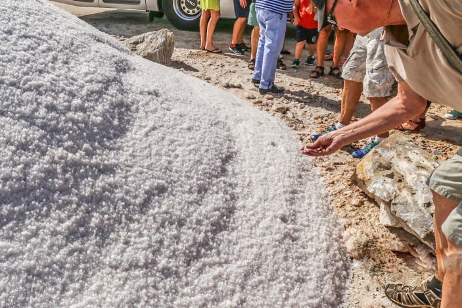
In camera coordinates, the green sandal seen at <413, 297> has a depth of 1.71 meters.
